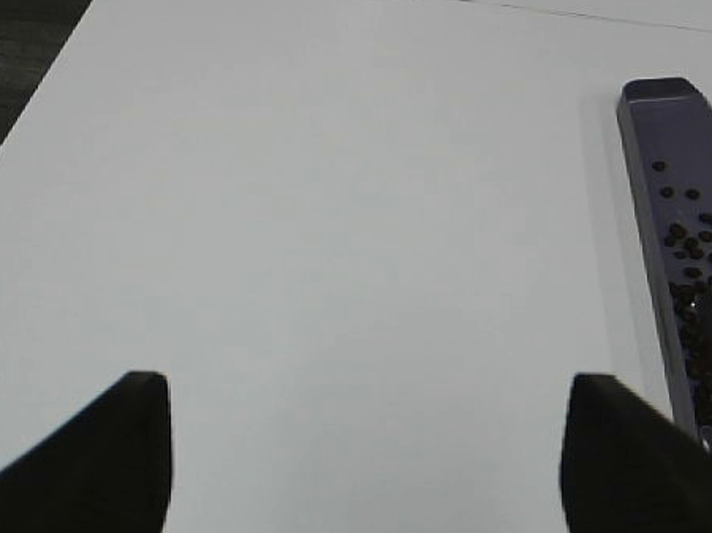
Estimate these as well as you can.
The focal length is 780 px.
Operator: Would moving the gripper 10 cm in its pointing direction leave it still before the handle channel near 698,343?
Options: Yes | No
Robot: Yes
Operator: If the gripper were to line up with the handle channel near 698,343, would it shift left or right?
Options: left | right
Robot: right
